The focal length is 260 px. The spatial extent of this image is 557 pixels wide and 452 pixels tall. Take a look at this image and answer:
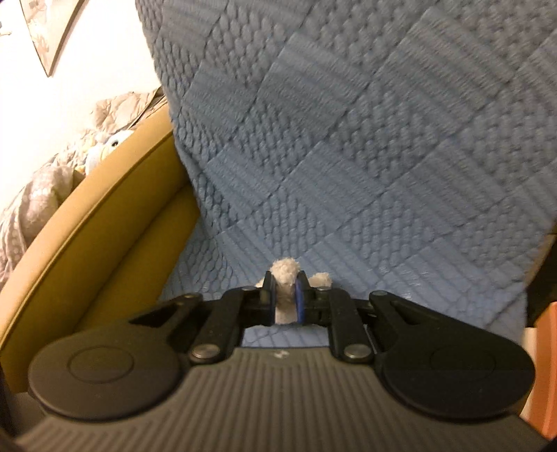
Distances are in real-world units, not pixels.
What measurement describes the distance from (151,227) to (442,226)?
30.5 cm

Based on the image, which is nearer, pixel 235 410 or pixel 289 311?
pixel 235 410

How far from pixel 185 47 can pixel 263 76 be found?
95 millimetres

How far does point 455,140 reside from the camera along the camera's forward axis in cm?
14.5

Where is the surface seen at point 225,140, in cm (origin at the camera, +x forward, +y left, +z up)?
(24.9, 5.8, 7.7)

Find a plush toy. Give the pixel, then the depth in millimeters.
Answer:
(104, 146), 449 millimeters

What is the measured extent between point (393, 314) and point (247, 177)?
0.21 m

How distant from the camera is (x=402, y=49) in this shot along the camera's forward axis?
128 millimetres

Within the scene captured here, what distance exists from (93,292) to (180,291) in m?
0.11

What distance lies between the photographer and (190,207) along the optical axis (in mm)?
314

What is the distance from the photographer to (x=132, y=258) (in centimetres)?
25.2

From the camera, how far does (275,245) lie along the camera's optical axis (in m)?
0.28

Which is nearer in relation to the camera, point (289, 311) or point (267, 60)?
point (289, 311)

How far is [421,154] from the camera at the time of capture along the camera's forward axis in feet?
0.55

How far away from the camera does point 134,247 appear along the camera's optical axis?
25.4cm

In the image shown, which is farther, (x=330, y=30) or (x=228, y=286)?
(x=228, y=286)

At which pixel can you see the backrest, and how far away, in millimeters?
(348,122), 185 millimeters

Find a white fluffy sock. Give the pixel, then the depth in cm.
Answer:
(285, 278), 12.8 cm

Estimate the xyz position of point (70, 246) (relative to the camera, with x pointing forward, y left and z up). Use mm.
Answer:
(176, 199, -29)

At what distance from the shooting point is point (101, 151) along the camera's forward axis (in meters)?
0.45
